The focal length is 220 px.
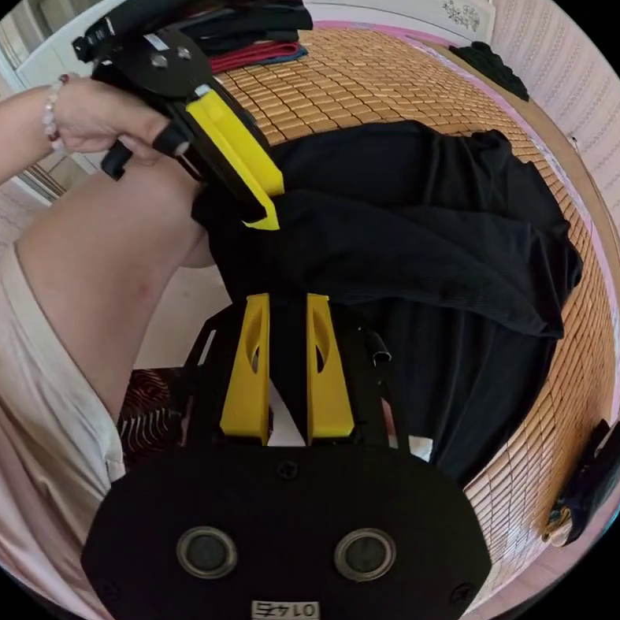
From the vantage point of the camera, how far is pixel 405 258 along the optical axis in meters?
0.18

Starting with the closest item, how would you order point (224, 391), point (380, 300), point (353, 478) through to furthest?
point (353, 478)
point (224, 391)
point (380, 300)

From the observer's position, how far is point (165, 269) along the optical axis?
0.650ft

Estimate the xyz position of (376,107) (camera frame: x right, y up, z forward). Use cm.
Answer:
(10.6, 29.2, 23.2)

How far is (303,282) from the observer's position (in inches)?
6.94

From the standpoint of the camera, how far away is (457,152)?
0.21 m

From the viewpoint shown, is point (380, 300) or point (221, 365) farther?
point (380, 300)

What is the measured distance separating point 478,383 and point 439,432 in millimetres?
64

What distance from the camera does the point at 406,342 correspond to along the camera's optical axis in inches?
6.83

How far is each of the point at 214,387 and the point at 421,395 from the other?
16.4cm

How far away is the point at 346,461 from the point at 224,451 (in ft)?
0.10

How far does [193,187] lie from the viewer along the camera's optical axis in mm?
197

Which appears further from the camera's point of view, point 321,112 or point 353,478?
point 321,112

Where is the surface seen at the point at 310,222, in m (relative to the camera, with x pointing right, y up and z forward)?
(0.001, 0.074, 0.177)

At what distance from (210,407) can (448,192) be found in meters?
0.28

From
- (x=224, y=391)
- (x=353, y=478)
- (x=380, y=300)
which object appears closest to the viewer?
(x=353, y=478)

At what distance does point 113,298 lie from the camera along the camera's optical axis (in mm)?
138

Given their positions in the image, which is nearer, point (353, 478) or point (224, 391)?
point (353, 478)

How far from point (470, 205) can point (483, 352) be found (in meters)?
0.16

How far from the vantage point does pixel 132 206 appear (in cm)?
14.5

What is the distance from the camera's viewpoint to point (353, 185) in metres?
0.20

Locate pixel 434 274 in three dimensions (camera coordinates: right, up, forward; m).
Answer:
(0.110, 0.030, 0.177)

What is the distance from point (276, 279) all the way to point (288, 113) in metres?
0.23
